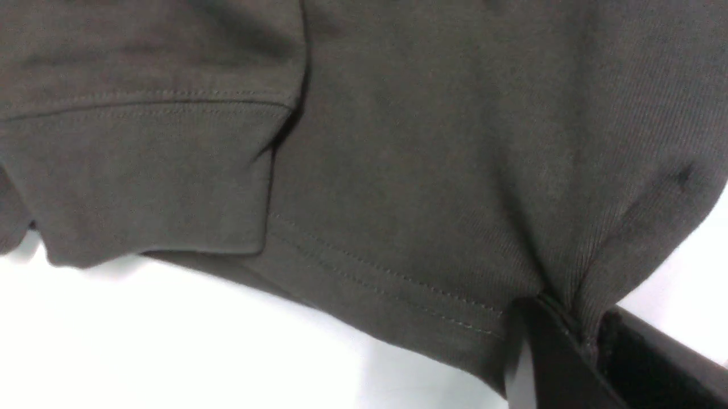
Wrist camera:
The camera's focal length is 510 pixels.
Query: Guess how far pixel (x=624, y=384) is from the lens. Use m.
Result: Around 0.092 m
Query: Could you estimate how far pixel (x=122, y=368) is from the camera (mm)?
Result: Around 212 mm
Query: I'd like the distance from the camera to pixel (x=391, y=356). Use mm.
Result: Around 212 mm
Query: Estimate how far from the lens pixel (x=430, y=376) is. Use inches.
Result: Around 8.4 in
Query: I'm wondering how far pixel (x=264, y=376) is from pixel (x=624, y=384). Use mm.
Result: Around 155 mm
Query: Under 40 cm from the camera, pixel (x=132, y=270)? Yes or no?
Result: Yes
